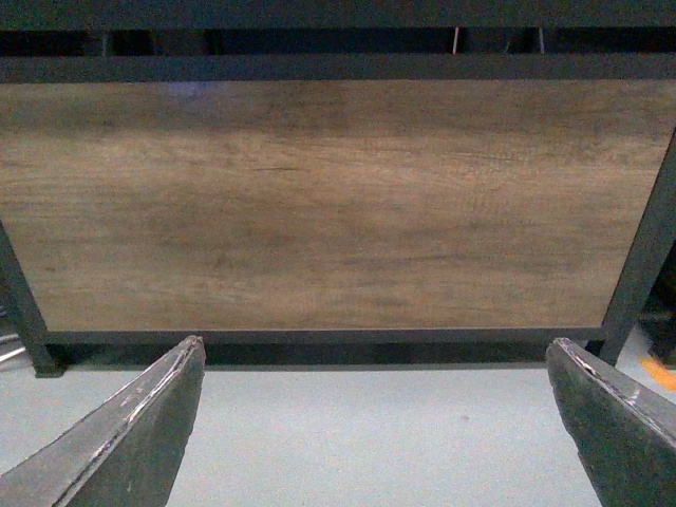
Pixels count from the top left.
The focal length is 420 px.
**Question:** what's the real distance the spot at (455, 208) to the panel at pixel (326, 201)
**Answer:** 181 millimetres

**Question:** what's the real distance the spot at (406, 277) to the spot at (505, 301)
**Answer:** 171 millimetres

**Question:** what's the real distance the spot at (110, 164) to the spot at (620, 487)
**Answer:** 622 millimetres

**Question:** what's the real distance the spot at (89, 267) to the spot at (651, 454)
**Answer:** 720 millimetres

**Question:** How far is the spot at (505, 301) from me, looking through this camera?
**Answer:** 678 millimetres

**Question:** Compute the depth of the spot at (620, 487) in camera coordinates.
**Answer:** 78 millimetres

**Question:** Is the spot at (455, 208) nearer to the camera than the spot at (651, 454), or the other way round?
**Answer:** the spot at (651, 454)

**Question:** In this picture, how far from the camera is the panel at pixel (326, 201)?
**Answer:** 587 millimetres

